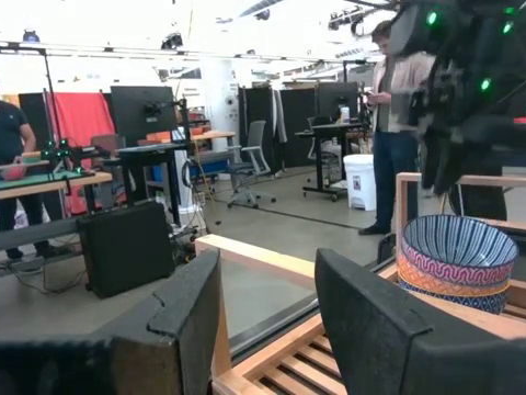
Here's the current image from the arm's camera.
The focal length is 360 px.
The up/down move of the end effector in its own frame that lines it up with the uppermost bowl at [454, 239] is 6in down.
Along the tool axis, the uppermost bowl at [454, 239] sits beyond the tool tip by 13in.
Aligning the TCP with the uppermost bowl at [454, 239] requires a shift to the right.
